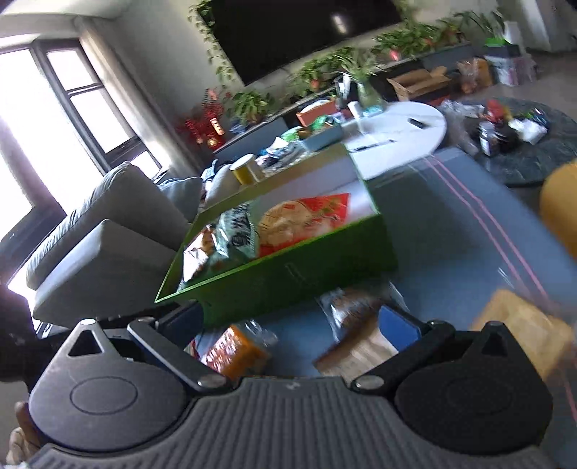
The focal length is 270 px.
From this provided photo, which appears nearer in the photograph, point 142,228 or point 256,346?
point 256,346

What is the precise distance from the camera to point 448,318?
0.587ft

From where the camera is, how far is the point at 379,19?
168.3 cm

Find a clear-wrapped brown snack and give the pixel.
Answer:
(351, 306)

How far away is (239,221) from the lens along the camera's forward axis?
0.931 ft

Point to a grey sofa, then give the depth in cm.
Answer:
(108,231), 41.5 cm

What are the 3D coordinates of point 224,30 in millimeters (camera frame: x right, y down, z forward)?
(-575, -1784, 1723)

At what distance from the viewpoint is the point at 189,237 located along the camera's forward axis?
0.405m

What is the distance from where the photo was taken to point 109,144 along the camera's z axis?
1642 millimetres

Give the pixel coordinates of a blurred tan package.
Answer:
[518,332]

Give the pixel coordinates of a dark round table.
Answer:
(522, 162)

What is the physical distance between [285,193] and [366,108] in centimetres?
76.2

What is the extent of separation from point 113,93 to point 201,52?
852 mm

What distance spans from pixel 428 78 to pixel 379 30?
646 mm

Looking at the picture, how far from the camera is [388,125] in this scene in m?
0.789

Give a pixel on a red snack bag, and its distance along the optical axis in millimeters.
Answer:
(310, 215), 326 millimeters

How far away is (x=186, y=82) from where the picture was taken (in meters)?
1.998

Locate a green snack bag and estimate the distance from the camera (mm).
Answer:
[233, 235], 271 mm

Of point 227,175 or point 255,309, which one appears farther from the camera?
point 227,175

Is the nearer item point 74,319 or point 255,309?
point 255,309

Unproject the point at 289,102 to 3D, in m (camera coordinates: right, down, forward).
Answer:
(-0.023, -1.194, 2.142)

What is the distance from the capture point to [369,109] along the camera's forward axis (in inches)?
37.33

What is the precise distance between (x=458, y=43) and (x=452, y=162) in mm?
2463
